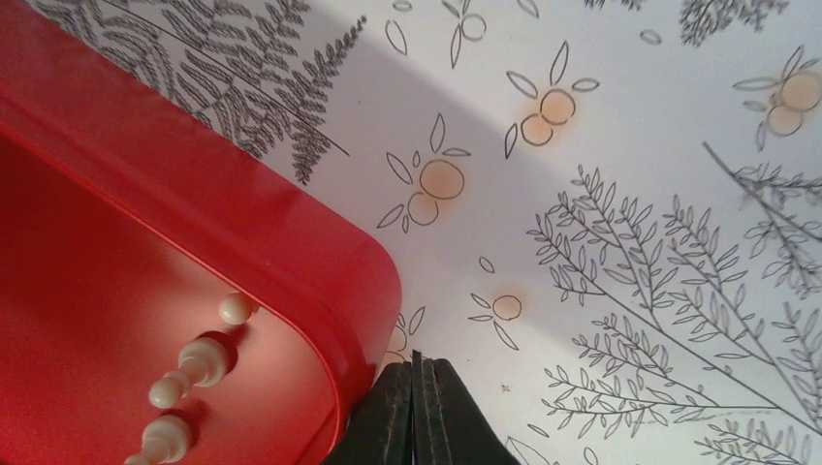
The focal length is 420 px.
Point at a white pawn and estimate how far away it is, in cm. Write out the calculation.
Pixel: (204, 356)
Opposite edges: (150, 389), (226, 351)
Apparent span = sqrt((226 - 150)**2 + (389 - 351)**2) = 85 px
True span ~ 2.8 cm
Distance from the camera = focal length * true span / apparent span = 420 * 2.8 / 85 = 13.8 cm
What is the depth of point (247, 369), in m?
0.136
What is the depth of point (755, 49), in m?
0.106
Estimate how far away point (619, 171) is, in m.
0.115
